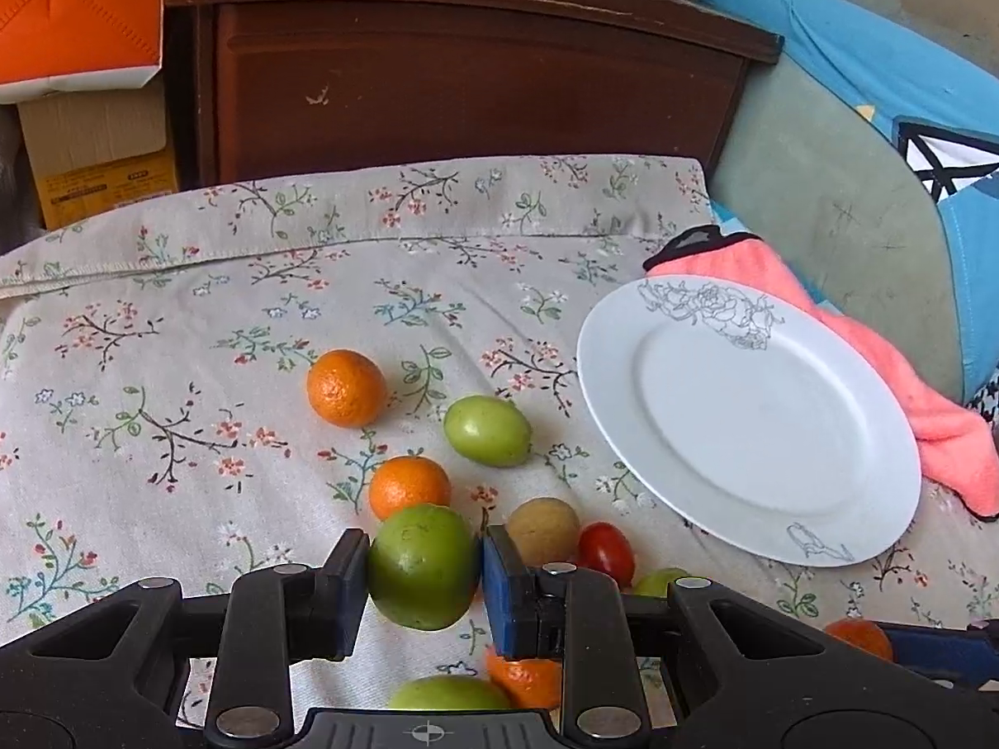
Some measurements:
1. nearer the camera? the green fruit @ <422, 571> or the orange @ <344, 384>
Between the green fruit @ <422, 571> and the orange @ <344, 384>, the one closer to the camera is the green fruit.
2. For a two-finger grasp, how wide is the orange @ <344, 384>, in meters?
A grasp on the orange @ <344, 384> requires a jaw opening of about 0.033 m.
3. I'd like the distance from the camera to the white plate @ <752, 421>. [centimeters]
From where the picture was taken, the white plate @ <752, 421> is about 28.5 cm away.
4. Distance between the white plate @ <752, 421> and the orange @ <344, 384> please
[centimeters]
The white plate @ <752, 421> and the orange @ <344, 384> sit about 20.4 cm from each other.
